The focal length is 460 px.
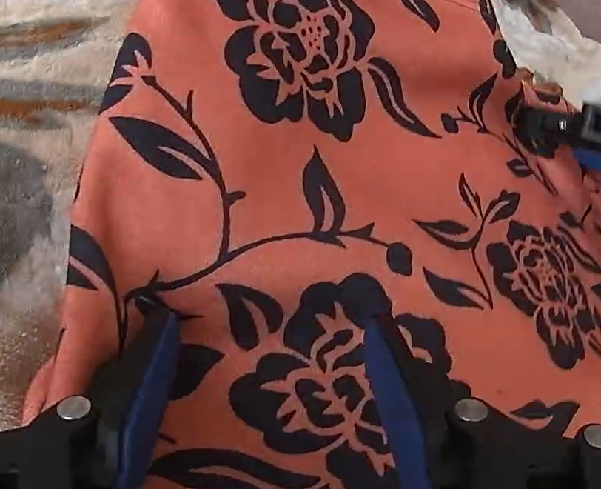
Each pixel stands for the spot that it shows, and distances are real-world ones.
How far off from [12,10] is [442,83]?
0.641ft

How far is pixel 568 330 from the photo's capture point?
7.32 inches

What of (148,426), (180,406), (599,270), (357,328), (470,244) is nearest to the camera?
(148,426)

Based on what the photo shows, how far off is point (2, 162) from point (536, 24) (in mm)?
513

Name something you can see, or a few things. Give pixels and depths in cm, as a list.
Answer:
- orange floral garment (308, 157): 14.2 cm
- orange black-flowered cotton garment (308, 112): 14.7 cm

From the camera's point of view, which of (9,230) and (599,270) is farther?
(599,270)

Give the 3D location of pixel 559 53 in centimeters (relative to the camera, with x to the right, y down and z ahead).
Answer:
(27.3, -18.9, 38.5)

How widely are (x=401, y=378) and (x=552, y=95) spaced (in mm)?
288

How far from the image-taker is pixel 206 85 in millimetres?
123

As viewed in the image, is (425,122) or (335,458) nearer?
(335,458)

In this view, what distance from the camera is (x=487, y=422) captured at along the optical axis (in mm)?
76

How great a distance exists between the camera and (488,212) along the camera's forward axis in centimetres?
19.0

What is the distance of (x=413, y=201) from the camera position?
0.547 ft

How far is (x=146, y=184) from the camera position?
0.354ft

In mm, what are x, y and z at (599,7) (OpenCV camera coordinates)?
(423, -312, 462)

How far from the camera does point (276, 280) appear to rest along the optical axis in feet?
0.407

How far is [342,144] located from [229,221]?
57 mm

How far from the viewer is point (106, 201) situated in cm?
10.1
